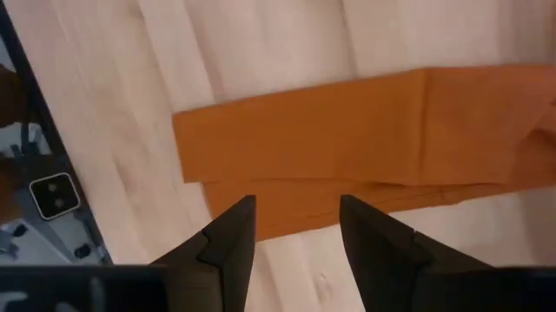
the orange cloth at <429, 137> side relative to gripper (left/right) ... Right.
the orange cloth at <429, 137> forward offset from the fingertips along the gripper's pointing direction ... 13.6 centimetres.
